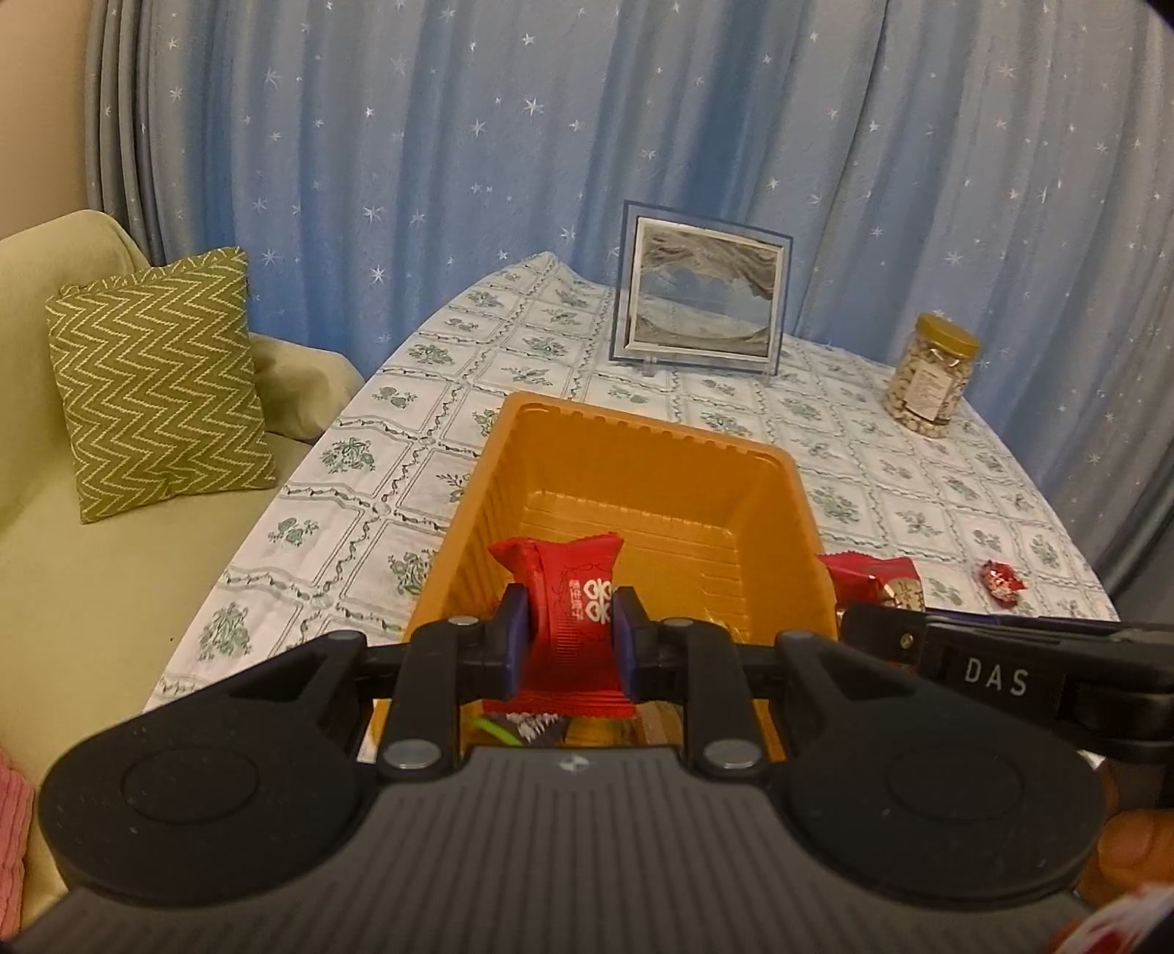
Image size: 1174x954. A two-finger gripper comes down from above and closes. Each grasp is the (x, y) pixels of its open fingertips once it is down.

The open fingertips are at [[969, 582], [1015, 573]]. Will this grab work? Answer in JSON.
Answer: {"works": true}

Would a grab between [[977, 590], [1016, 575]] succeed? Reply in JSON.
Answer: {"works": true}

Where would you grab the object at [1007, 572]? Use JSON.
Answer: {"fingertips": [[971, 567], [1026, 602]]}

